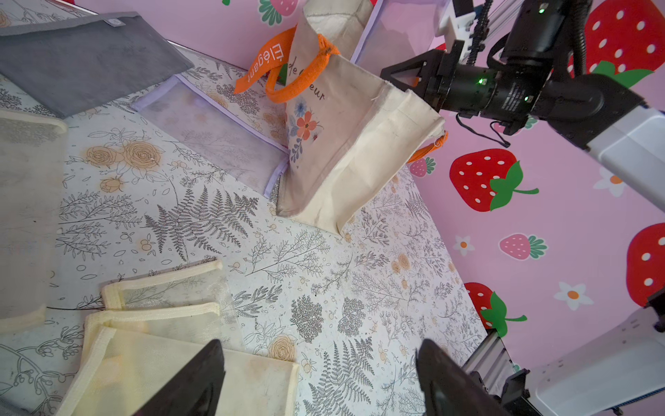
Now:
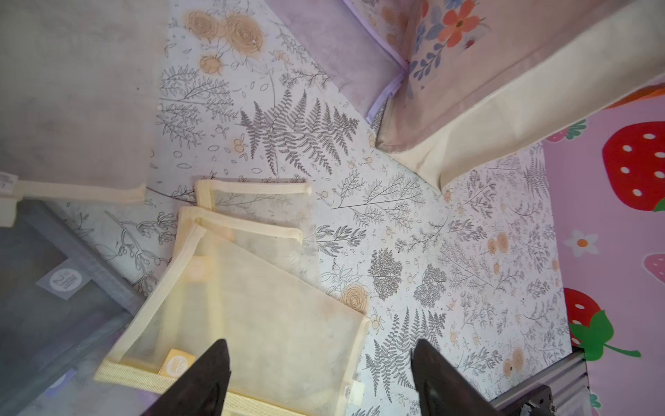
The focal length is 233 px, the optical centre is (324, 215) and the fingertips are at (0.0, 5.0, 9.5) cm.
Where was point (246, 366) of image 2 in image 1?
out of view
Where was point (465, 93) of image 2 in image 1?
[321, 167]
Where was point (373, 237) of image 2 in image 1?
[290, 289]
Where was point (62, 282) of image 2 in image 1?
out of view
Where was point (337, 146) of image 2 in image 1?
[242, 223]
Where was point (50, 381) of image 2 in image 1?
out of view
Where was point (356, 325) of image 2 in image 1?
[288, 375]
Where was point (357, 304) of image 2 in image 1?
[286, 354]
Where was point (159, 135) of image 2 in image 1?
[59, 256]
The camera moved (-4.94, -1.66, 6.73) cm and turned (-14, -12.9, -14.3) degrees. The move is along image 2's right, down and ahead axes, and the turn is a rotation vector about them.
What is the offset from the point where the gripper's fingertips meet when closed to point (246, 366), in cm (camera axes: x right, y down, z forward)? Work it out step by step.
In image 1: out of view, so can't triangulate
Depth ≈ 22.1 cm
Right of the camera ≈ -7.4 cm
Down from the camera ≈ 13.4 cm
From the fingertips = (right, down, depth) − fingertips = (-7.4, 13.4, 22.1) − (0.0, 5.0, 9.5) = (-7.4, 8.4, 12.6) cm
Between the fingers? no
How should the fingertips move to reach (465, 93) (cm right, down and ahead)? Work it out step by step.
In image 1: (321, 167)
Lens distortion: small
Corrected for the turn = (321, 167) rotated by (14, 12.9, 14.3) degrees = (397, 109)
Parallax in x = 397 − 465 = -68 px
Pixels from centre = 397 − 324 = 73 px
Depth = (focal length × move right − pixels from centre × move ahead) / parallax = (233 × (-4.94) − 73 × 6.73) / (-68) = (-1151.02 − 491.29) / (-68) = -1642.31 / (-68) = 24.2 cm
Right of the camera ≈ 14.7 cm
Down from the camera ≈ -11.9 cm
From the fingertips = (right, down, depth) − fingertips = (14.7, -11.9, 24.2) − (0.0, 5.0, 9.5) = (14.7, -16.9, 14.7) cm
Between the fingers? no
